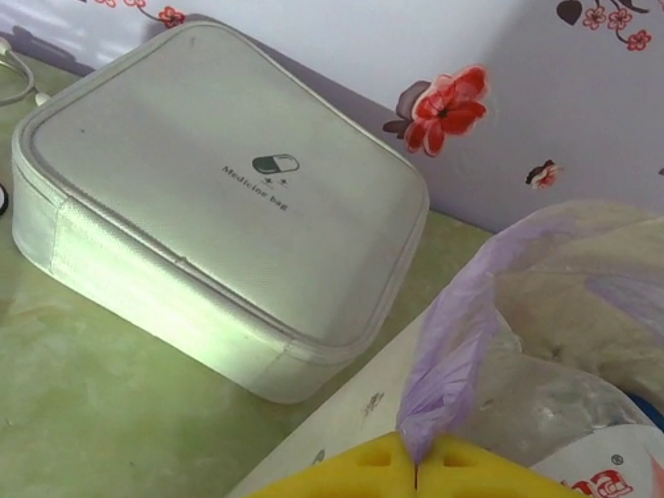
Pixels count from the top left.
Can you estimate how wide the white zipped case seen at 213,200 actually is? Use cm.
25.9
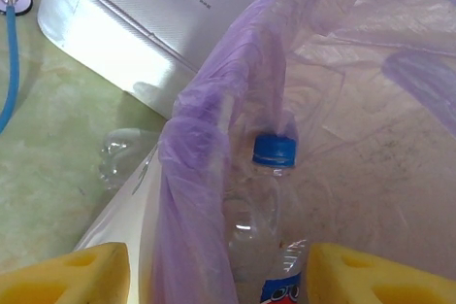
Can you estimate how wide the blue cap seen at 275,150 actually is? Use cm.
3.1
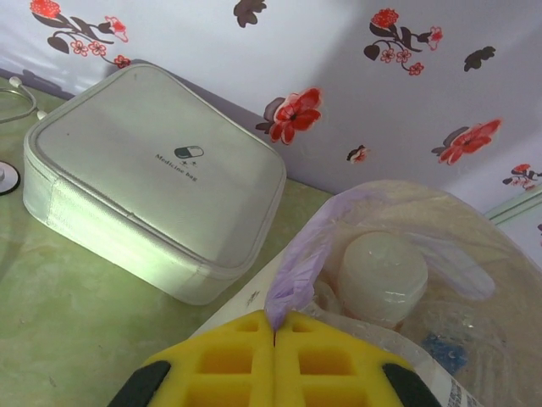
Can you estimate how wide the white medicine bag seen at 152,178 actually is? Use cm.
25.9
